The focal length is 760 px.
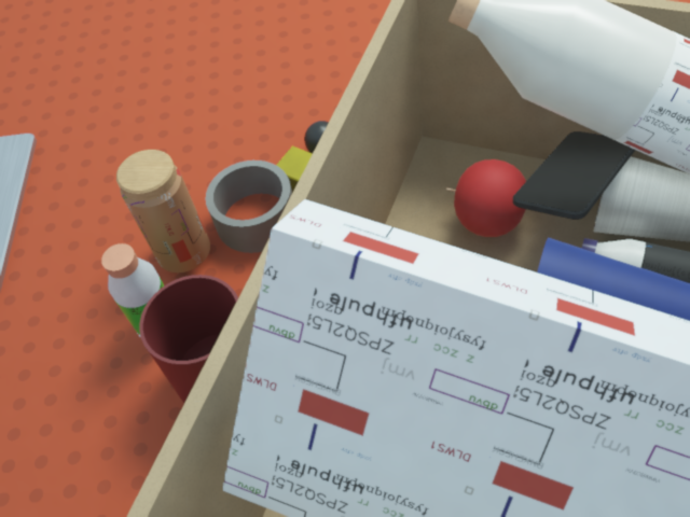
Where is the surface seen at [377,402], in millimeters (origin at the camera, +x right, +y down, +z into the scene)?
(19, 81, 428)

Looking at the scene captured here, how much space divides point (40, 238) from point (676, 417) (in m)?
0.726

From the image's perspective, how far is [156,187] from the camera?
71.5cm

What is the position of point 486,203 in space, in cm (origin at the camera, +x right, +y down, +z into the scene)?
(14.0, -5.5, 74.7)

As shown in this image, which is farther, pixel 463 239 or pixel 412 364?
pixel 463 239

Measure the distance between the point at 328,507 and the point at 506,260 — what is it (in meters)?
0.396

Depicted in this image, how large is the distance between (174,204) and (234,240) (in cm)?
9.8

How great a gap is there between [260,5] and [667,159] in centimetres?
68.7

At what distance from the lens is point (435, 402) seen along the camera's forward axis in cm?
41.7

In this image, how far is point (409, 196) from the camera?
0.849 meters

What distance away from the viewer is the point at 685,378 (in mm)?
371

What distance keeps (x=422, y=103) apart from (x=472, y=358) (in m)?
0.510

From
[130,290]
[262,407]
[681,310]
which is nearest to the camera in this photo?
[262,407]

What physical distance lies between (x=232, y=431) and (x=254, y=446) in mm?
87

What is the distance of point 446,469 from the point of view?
1.414ft

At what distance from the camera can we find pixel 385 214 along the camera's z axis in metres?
0.822

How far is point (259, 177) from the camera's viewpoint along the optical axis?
0.855 metres

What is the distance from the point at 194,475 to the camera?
0.503 meters

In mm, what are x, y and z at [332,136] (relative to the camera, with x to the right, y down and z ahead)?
(-10, -99, 615)

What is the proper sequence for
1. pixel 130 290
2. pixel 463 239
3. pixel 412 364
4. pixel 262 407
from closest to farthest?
pixel 412 364 < pixel 262 407 < pixel 130 290 < pixel 463 239

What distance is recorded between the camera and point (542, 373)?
1.287ft

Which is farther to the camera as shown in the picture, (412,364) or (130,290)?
(130,290)
